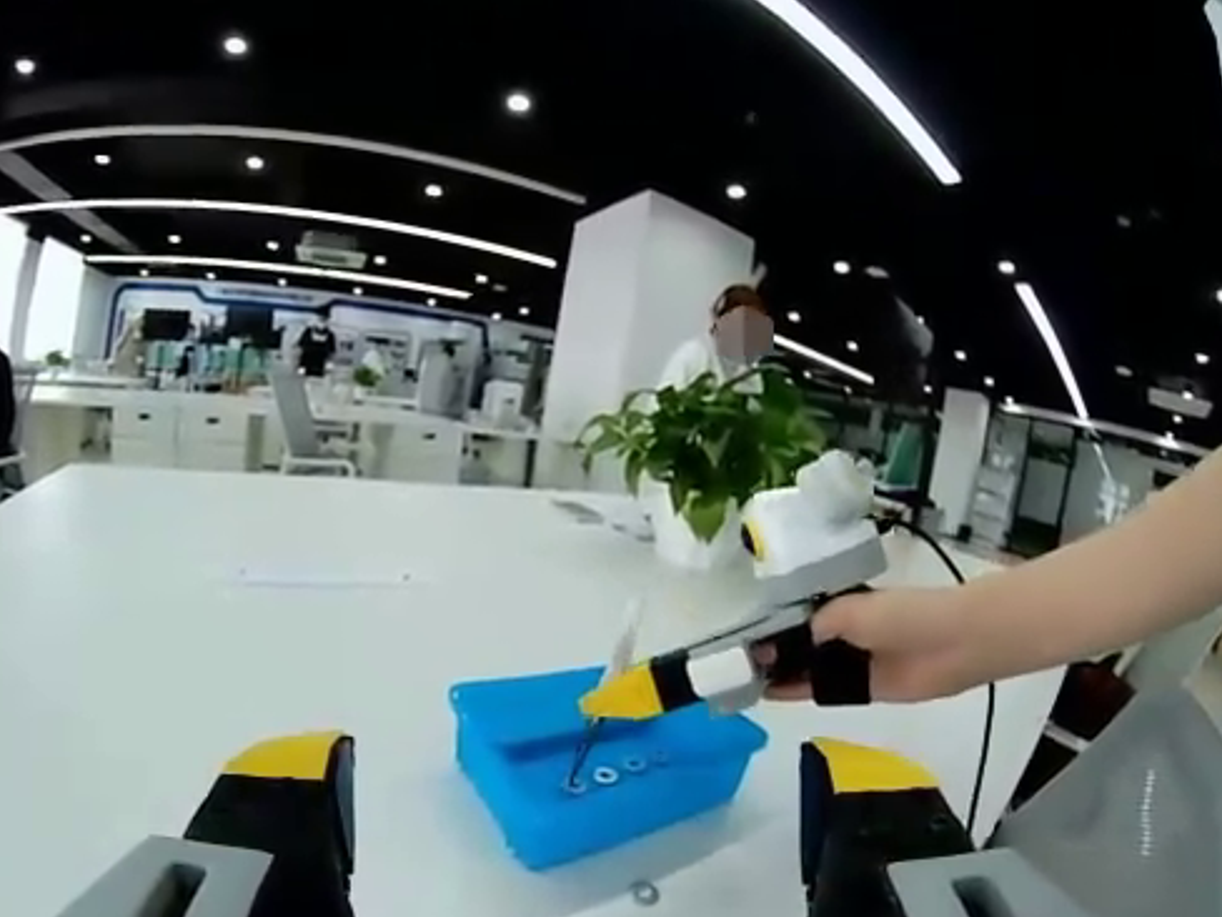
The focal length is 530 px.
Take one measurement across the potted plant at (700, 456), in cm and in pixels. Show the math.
Physical size ≈ 32.2 cm
Endpoints: (643, 503), (793, 381)
Size in the image = sqrt((793 - 643)^2 + (503 - 381)^2) = 193 px
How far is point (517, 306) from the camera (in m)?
5.219
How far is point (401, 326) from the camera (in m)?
4.955
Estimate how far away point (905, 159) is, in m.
2.079
